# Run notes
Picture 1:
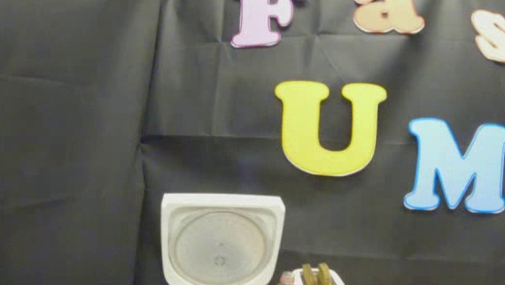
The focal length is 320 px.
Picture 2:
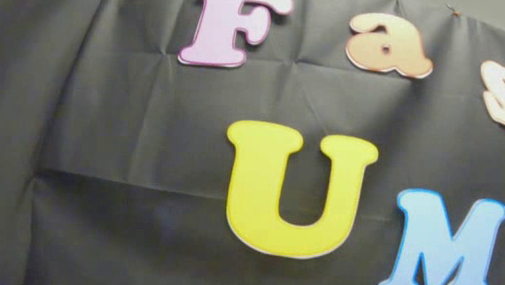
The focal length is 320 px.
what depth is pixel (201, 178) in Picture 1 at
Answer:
1.125 m.
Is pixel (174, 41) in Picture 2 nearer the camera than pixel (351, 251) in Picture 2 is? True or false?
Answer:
False.
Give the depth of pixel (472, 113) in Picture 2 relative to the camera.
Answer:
0.718 m.
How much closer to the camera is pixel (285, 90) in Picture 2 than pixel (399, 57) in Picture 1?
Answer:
0.130 m.
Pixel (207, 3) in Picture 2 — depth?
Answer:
0.948 m.
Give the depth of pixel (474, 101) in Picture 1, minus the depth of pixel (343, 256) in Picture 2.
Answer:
0.151 m.
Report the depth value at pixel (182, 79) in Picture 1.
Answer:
1.236 m.
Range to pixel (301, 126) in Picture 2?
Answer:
0.775 m.
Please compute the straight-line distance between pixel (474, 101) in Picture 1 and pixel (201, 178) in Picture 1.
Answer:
1.020 m.
